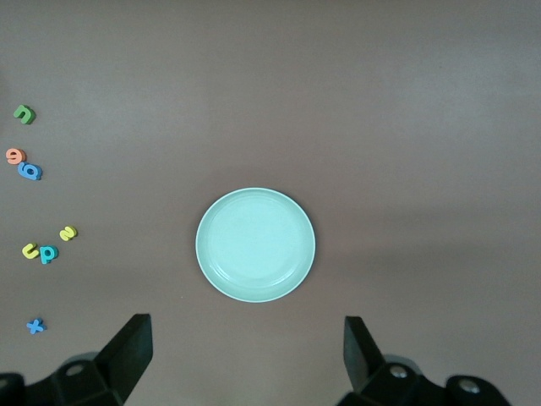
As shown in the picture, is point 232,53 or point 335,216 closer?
point 232,53

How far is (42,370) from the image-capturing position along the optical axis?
0.61m

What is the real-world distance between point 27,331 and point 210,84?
0.56m

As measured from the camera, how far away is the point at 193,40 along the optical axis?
20.04 inches

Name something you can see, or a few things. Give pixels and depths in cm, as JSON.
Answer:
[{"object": "green plate", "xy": [255, 244], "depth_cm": 56.3}]

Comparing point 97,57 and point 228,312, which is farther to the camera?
point 228,312

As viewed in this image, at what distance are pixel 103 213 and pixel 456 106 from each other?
616 mm

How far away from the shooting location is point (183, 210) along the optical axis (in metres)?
0.56

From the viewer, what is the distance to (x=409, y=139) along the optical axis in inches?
21.15

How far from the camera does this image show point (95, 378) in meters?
0.10

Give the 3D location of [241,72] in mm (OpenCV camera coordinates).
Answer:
(-50, -210, 518)

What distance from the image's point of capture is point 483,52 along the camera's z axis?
1.684ft

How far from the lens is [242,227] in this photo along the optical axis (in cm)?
55.7

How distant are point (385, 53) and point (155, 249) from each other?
50.1 centimetres

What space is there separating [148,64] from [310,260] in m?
0.41

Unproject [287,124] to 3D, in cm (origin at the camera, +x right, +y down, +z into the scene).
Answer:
(2.5, -12.9, 53.3)

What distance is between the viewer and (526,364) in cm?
60.9
